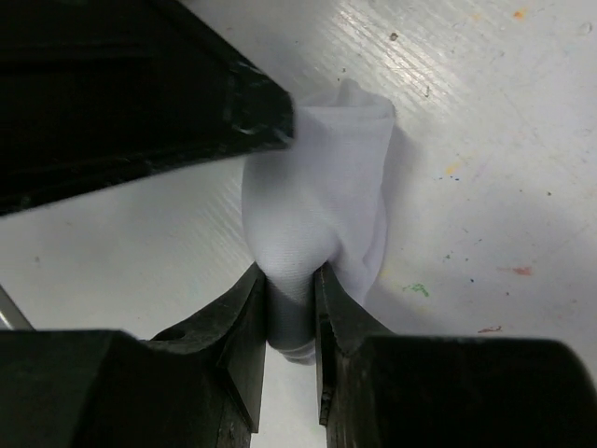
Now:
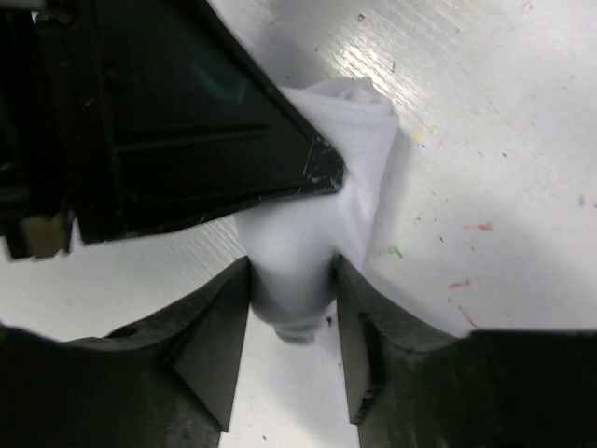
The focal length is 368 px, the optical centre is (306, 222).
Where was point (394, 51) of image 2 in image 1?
[429, 74]
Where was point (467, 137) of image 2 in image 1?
[507, 172]
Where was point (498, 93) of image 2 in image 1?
[546, 125]
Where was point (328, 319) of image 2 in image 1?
hidden
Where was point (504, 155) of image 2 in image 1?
[549, 194]
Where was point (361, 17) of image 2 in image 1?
[394, 36]
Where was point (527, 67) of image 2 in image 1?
[582, 97]
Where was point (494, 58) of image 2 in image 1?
[543, 85]
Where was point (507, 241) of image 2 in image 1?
[547, 288]
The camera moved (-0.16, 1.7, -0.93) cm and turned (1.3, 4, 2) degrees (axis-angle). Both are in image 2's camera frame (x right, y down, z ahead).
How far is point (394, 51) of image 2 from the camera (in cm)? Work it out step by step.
In image 1: (429, 74)
Lens distortion: small
Without the rotation = (429, 74) rotated by (-1.3, -4, -2) degrees = (395, 83)
Parallax in y = 83 − 51 = 32 px
Pixels from centre = 83 − 222 = -139 px
Depth = (focal length × move down − pixels from centre × move ahead) ÷ parallax = (368 × 1.7 − (-139) × (-0.93)) ÷ 32 = (625.6 − 129.27) ÷ 32 = 496.33 ÷ 32 = 15.5 cm
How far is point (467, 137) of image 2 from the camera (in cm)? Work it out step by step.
In image 1: (507, 172)
Lens distortion: small
Without the rotation = (507, 172) rotated by (-1.3, -4, -2) degrees = (473, 176)
Parallax in y = 176 − 137 = 39 px
Pixels from centre = 176 − 222 = -46 px
Depth = (focal length × move down − pixels from centre × move ahead) ÷ parallax = (368 × 1.7 − (-46) × (-0.93)) ÷ 39 = (625.6 − 42.78) ÷ 39 = 582.82 ÷ 39 = 14.9 cm
